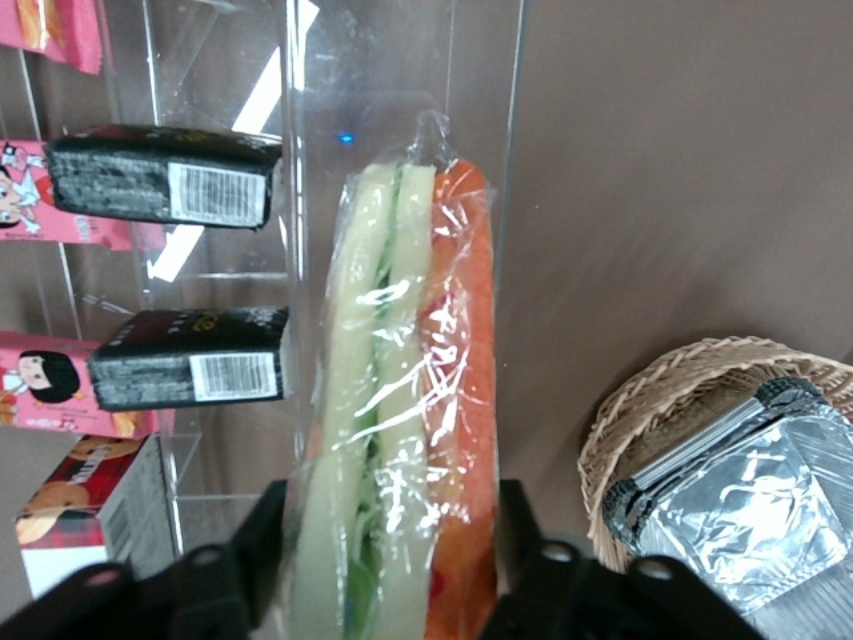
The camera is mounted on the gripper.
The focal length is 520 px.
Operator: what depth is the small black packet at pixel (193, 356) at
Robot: Estimated at 20.2 cm.
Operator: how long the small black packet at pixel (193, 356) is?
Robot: 7.6 cm end to end.
